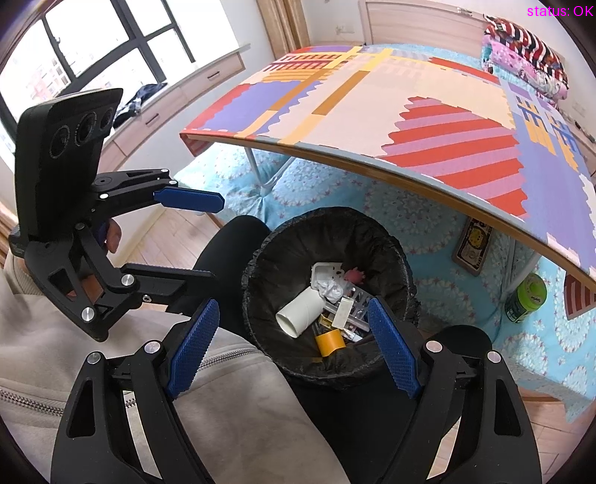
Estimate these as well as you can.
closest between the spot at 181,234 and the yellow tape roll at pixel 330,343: The yellow tape roll at pixel 330,343.
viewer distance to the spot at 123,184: 145 millimeters.
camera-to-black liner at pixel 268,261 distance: 353 millimeters.
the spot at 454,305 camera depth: 355 millimeters.
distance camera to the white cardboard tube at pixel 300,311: 384 millimeters.
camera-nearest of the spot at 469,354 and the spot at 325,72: The spot at 469,354.
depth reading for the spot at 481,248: 378 millimeters.
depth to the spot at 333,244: 374 millimeters.
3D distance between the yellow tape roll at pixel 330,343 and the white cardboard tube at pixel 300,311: 78 millimeters.
